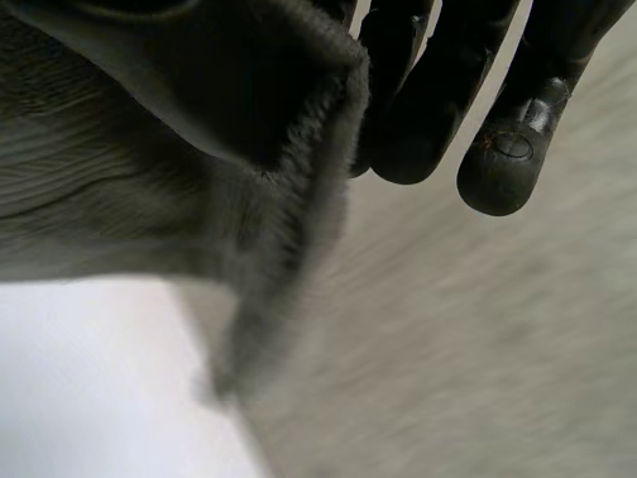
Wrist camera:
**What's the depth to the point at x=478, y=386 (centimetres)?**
It's roughly 64.2 cm from the lens.

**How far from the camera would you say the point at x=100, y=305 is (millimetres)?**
I'd say 651 mm.

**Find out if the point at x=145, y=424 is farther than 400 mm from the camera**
Yep.

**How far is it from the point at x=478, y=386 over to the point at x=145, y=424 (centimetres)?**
I'd say 40.8 cm.

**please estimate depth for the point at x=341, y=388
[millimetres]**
Approximately 700 mm.

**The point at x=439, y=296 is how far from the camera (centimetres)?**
Somewhere near 68.1 cm.

